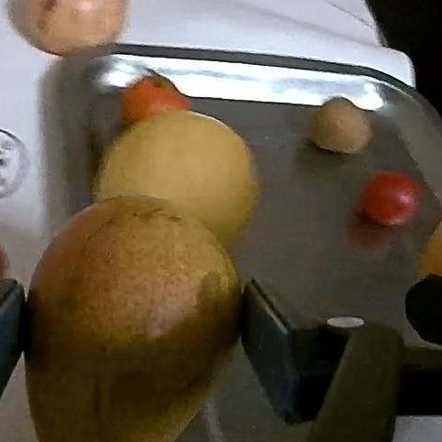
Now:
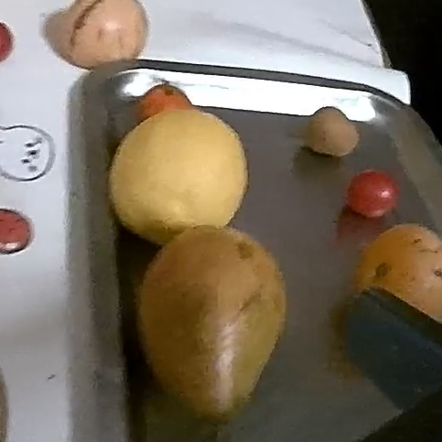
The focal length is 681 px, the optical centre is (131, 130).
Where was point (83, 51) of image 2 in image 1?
[55, 35]
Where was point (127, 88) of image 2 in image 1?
[107, 78]
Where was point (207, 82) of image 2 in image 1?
[197, 69]
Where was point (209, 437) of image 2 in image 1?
out of view
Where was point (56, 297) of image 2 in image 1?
hidden
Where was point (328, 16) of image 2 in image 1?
out of view
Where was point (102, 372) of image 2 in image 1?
out of view
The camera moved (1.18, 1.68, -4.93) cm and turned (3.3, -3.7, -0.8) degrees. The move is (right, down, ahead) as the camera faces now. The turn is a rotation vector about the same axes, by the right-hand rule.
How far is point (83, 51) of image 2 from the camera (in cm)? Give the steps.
Match in image 1: (55, 35)
Lens distortion: small
Without the rotation = (55, 35) rotated by (-3.3, 3.7, 0.8) degrees = (101, 74)
Parallax in y = 74 - 51 = 23 px
Pixels from centre = 74 - 130 = -56 px
Depth = (focal length · move down - pixels from centre · move ahead) / parallax = (681 · 1.68 - (-56) · (-4.93)) / 23 = (1144.08 - 276.08) / 23 = 868 / 23 = 37.7 cm
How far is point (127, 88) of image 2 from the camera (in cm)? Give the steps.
Match in image 1: (107, 78)
Lens distortion: small
Without the rotation = (107, 78) rotated by (-3.3, 3.7, 0.8) degrees = (151, 117)
Parallax in y = 117 - 88 = 29 px
Pixels from centre = 117 - 130 = -13 px
Depth = (focal length · move down - pixels from centre · move ahead) / parallax = (681 · 1.68 - (-13) · (-4.93)) / 29 = (1144.08 - 64.09) / 29 = 1079.99 / 29 = 37.2 cm
